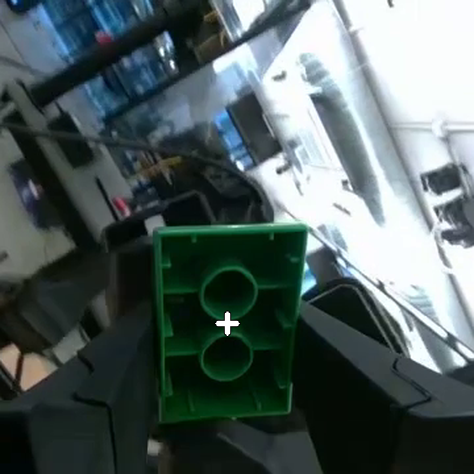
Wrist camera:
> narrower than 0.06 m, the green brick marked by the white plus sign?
Yep.
